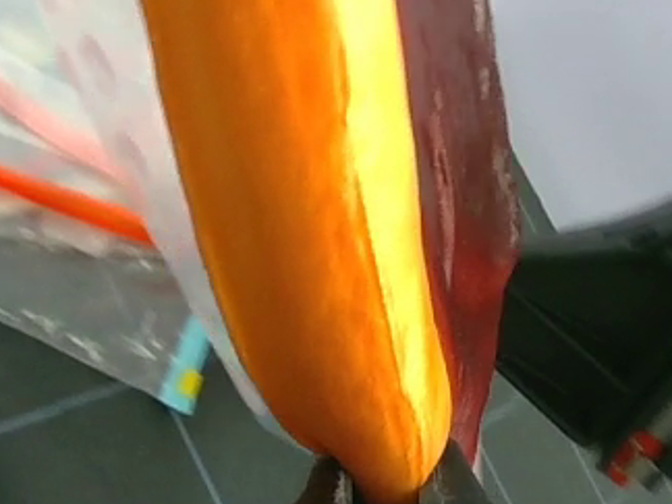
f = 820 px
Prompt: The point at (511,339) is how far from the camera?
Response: The point at (511,339) sits about 247 mm away.

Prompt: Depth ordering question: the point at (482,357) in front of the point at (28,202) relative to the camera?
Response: Yes

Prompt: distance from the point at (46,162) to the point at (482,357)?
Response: It's about 330 mm.

